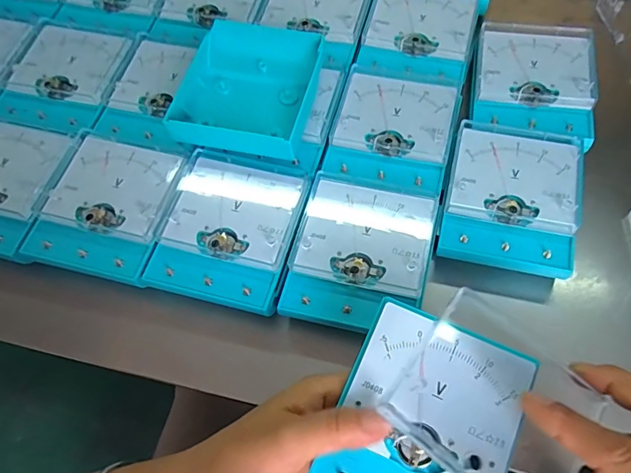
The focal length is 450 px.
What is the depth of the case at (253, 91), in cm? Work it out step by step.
Opposite edges: (183, 77), (313, 103)
Real size ≈ 11.1 cm
Size in the image = √((313 − 183)² + (103 − 77)²) = 133 px
Distance from the camera = focal length × real size ÷ size in the image = 450 × 11.1 ÷ 133 = 37.6 cm
